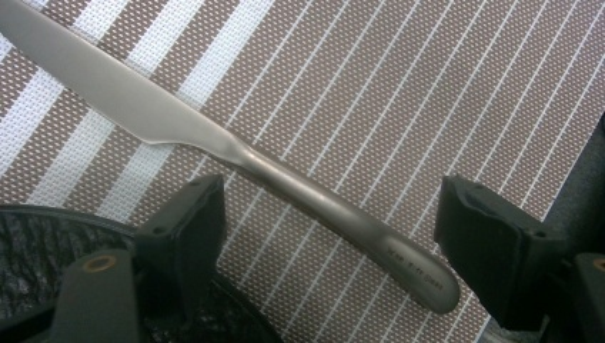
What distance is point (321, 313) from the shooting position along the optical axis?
0.127 m

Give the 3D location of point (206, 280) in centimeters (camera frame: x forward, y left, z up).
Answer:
(7.7, 2.4, -2.7)

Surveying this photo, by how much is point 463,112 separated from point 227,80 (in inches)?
4.04

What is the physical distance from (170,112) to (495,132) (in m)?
0.139

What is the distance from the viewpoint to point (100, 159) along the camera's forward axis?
4.62 inches

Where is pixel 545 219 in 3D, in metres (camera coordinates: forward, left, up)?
(0.143, -0.113, -0.022)

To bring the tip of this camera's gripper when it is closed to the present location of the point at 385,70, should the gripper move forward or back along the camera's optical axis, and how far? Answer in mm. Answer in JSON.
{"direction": "forward", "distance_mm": 20}

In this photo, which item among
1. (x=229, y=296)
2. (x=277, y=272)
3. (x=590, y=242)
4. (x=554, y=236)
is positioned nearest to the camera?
(x=554, y=236)

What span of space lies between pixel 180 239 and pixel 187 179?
6.2 cm

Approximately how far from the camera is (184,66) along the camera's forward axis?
12.2cm

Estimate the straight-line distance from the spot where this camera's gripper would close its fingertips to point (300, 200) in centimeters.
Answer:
1.6

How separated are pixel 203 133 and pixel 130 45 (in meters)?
0.045

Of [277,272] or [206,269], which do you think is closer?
[206,269]

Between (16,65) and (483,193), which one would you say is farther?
(16,65)

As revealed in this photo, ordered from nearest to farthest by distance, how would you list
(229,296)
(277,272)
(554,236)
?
(554,236)
(229,296)
(277,272)

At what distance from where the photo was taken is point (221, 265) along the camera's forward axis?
4.80 inches

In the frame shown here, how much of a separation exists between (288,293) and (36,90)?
0.404 feet

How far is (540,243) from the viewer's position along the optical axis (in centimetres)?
6.2

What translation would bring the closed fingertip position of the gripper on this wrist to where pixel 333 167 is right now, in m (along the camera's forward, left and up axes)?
(0.017, -0.004, 0.008)

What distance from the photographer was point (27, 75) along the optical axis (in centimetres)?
11.4

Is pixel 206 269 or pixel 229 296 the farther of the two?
pixel 229 296

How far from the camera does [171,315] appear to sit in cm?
6.5

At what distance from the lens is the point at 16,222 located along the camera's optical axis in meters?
0.094

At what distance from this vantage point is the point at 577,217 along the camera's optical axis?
147 mm

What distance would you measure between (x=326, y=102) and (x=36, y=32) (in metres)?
0.112

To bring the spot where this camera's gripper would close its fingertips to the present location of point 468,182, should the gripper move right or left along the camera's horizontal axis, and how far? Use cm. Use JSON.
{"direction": "right", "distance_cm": 3.8}

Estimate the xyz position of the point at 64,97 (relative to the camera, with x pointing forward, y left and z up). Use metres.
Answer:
(0.116, 0.089, 0.028)
